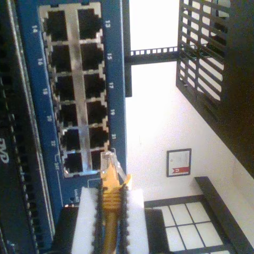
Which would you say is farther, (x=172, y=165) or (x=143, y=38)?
(x=172, y=165)

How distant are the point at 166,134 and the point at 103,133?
3377mm

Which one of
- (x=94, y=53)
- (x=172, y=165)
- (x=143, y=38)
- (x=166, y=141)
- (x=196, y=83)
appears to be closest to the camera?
(x=94, y=53)

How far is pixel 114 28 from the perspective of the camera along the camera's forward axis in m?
0.14

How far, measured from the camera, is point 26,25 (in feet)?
0.43

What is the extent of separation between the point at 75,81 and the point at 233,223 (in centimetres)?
386.1

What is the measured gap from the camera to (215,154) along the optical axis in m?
3.83

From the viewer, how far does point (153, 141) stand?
3.53 meters

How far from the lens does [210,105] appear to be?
1.483ft

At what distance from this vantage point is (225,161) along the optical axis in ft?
13.20

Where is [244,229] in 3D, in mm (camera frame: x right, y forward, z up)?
(1269, 3577, -1116)

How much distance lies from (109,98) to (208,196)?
417.2 centimetres

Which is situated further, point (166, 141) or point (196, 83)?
point (166, 141)

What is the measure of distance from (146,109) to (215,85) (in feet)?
9.29

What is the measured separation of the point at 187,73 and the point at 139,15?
7.303 feet

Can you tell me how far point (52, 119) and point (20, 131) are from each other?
0.02 m

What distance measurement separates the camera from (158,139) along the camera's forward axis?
3.54m

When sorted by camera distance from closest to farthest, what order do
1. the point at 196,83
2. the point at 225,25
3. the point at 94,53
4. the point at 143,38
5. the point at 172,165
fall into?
the point at 94,53 < the point at 225,25 < the point at 196,83 < the point at 143,38 < the point at 172,165

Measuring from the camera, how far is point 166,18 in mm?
2666

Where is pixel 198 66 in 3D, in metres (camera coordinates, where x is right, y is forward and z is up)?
(0.106, 0.483, 0.090)

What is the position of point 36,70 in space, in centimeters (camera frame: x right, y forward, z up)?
(-4.0, 14.2, 2.5)

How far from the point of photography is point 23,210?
0.16 m

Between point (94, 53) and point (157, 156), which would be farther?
point (157, 156)
